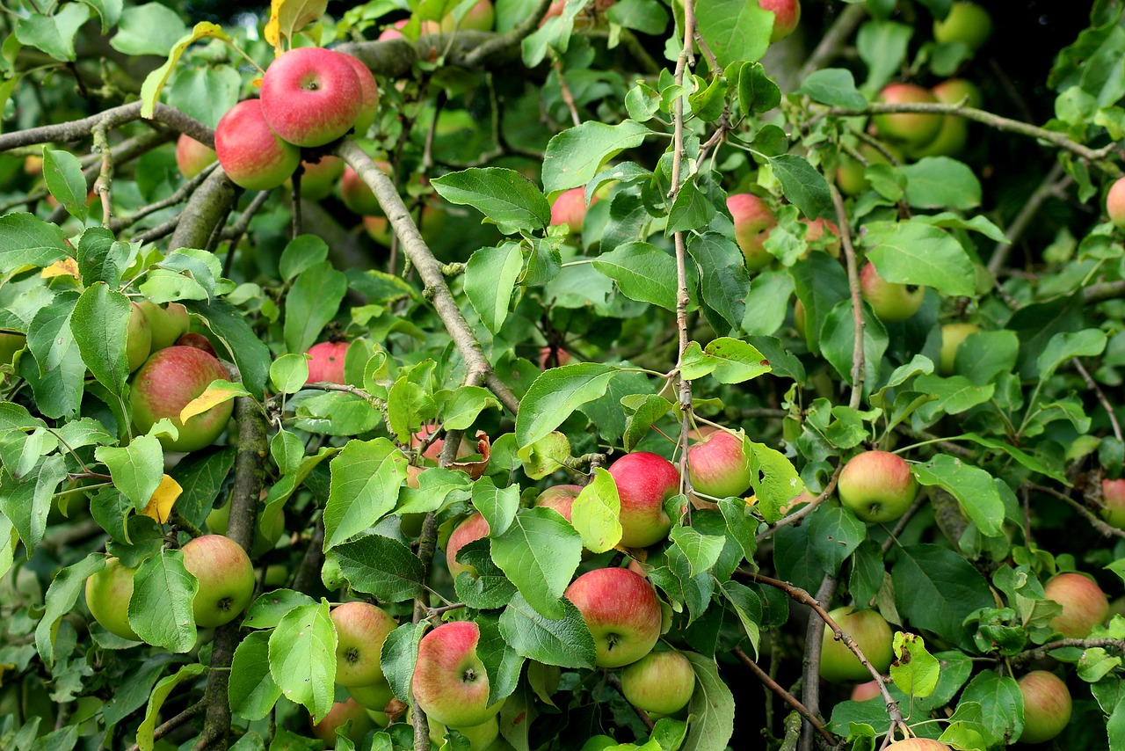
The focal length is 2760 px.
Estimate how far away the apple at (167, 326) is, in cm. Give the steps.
Endpoints: (145, 300), (159, 350)
True span ~ 4.5 cm
Apparent span = sqrt((159 - 145)**2 + (350 - 300)**2) = 52 px
Distance = focal length * true span / apparent span = 2760 * 4.5 / 52 = 238.8 cm
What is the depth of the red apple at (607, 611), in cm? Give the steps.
Endpoints: (595, 569), (636, 661)
True span ~ 7.8 cm
Apparent span = sqrt((636 - 595)**2 + (661 - 569)**2) = 101 px
Distance = focal length * true span / apparent span = 2760 * 7.8 / 101 = 213.1 cm
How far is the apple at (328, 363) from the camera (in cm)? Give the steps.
Endpoints: (307, 362), (345, 362)
True span ~ 3.4 cm
Apparent span = 345 - 307 = 38 px
Distance = focal length * true span / apparent span = 2760 * 3.4 / 38 = 246.9 cm
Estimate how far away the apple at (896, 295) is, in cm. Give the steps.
Endpoints: (859, 276), (921, 304)
True span ~ 6.3 cm
Apparent span = sqrt((921 - 859)**2 + (304 - 276)**2) = 68 px
Distance = focal length * true span / apparent span = 2760 * 6.3 / 68 = 255.7 cm
